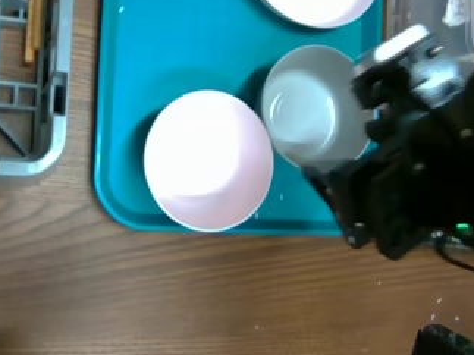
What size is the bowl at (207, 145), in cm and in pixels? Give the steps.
Real size ≈ 12.0 cm
Opposite edges: (160, 113), (258, 211)
Apparent size = √((258 − 160)² + (211 − 113)²) = 139 px
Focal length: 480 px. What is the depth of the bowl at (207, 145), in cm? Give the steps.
Depth = focal length × real size / apparent size = 480 × 12.0 / 139 = 41.4 cm
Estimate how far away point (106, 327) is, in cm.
42.3
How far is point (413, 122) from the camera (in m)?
0.289
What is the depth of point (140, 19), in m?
0.440
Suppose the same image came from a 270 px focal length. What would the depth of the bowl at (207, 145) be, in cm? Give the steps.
Depth = focal length × real size / apparent size = 270 × 12.0 / 139 = 23.3 cm
